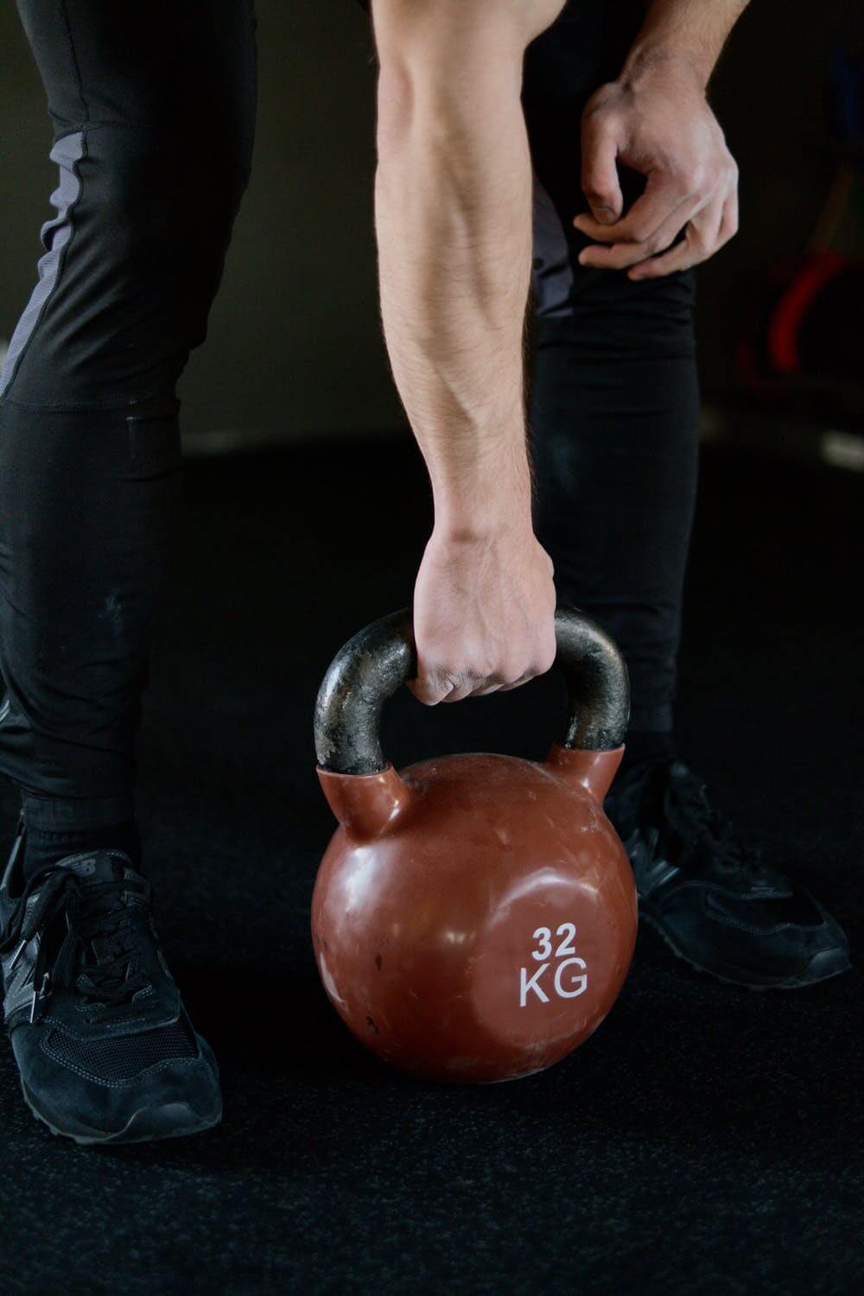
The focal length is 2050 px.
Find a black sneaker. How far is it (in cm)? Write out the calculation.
Position in the image: (718, 888)
Edges: (614, 784), (811, 984)
Size in the image = √((811 - 614)² + (984 - 784)²) = 281 px
True size ≈ 20.1 cm
Depth = focal length × true size / size in the image = 2050 × 20.1 / 281 = 146.6 cm
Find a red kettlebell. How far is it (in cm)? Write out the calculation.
Position in the image: (472, 873)
Edges: (406, 613), (479, 1080)
Size in the image = √((479 - 406)² + (1080 - 613)²) = 473 px
True size ≈ 28.8 cm
Depth = focal length × true size / size in the image = 2050 × 28.8 / 473 = 124.8 cm
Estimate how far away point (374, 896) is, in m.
1.241
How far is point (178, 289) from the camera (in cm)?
133.0
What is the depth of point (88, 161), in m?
1.303
